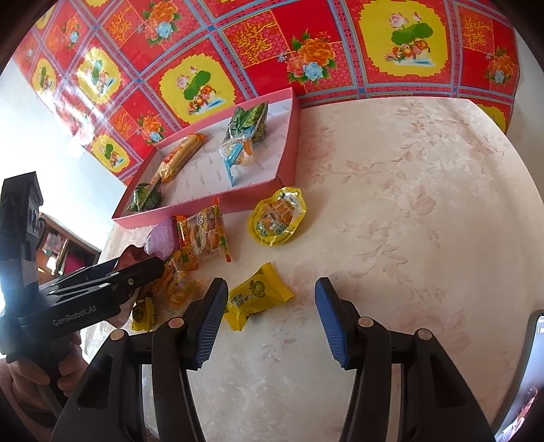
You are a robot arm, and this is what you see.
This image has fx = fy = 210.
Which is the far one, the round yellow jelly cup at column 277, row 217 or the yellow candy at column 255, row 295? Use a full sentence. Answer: From the camera's viewpoint, the farther of the round yellow jelly cup at column 277, row 217 and the yellow candy at column 255, row 295 is the round yellow jelly cup.
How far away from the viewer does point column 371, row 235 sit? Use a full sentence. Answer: The z-distance from the camera to point column 371, row 235 is 13.1 cm.
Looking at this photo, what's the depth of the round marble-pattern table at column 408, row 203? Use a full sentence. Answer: From the viewpoint of this photo, the round marble-pattern table at column 408, row 203 is 12.9 cm away.
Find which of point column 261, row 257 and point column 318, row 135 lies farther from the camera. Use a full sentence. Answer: Of point column 261, row 257 and point column 318, row 135, the more distant from the viewpoint is point column 318, row 135.
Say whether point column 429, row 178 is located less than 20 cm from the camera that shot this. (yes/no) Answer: Yes.
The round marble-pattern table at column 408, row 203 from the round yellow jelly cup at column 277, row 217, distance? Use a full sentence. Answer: The real-world distance between the round marble-pattern table at column 408, row 203 and the round yellow jelly cup at column 277, row 217 is approximately 9.8 cm.
